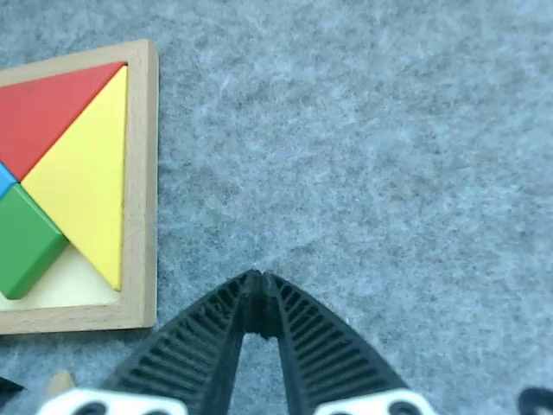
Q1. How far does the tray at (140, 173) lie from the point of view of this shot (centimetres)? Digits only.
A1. 15.5

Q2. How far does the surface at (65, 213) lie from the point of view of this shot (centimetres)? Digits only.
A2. 15.7

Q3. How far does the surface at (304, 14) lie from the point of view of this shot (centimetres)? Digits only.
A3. 16.3

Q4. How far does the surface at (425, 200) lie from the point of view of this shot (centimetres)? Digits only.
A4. 13.8

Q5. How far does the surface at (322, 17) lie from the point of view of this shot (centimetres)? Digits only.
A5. 16.1

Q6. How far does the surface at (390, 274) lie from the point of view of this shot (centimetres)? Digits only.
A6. 13.6

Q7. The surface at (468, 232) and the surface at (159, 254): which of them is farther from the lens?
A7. surface at (159, 254)

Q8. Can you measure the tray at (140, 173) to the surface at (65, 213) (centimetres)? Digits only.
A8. 3.5

